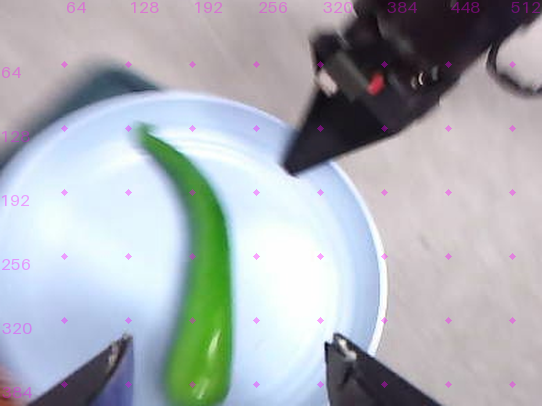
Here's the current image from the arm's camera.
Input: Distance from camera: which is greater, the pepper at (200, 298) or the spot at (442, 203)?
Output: the spot at (442, 203)
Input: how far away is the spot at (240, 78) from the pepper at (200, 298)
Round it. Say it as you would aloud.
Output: ten inches
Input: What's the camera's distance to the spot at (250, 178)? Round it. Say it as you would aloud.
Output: seventeen inches
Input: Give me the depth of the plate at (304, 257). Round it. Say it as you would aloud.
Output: sixteen inches
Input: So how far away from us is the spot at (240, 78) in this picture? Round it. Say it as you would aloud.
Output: twenty-one inches
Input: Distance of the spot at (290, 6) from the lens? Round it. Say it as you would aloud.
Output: twenty-three inches
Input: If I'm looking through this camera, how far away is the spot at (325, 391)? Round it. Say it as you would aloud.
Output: four inches
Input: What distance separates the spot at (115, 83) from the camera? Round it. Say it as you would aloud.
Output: twenty inches
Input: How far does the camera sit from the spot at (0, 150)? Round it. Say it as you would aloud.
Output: nineteen inches
